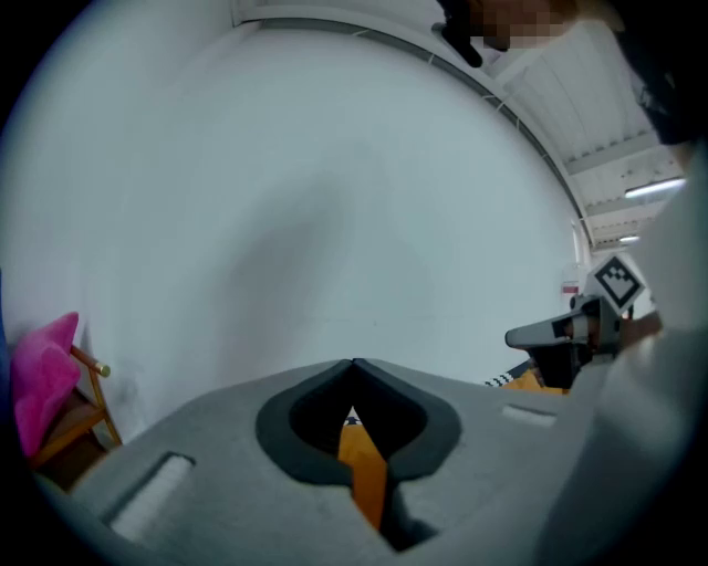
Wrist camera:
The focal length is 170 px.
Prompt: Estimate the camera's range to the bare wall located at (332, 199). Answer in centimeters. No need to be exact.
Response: 42 centimeters

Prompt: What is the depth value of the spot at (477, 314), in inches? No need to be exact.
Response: 21 inches

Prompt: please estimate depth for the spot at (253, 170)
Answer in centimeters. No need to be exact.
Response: 36 centimeters

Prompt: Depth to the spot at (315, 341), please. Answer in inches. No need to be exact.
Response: 16 inches

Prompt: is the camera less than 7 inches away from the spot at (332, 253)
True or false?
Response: false

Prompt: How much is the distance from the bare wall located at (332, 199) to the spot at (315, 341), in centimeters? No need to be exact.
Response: 37 centimeters

